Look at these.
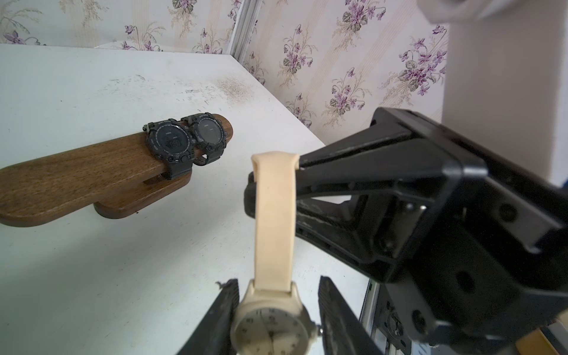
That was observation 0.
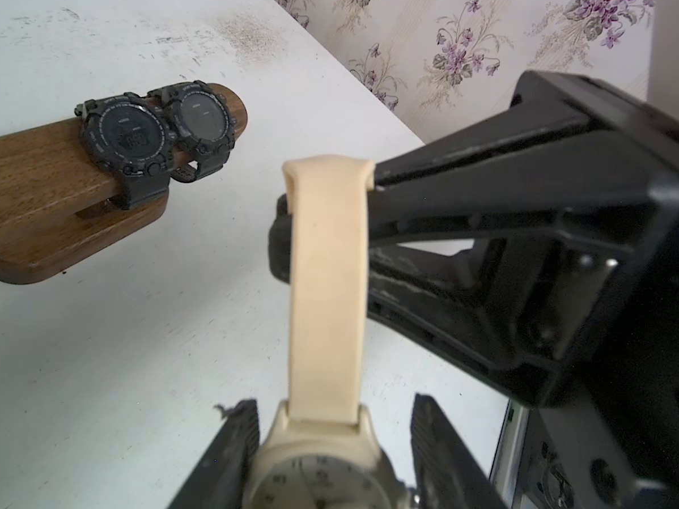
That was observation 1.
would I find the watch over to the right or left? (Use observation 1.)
Left

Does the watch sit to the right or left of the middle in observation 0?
Left

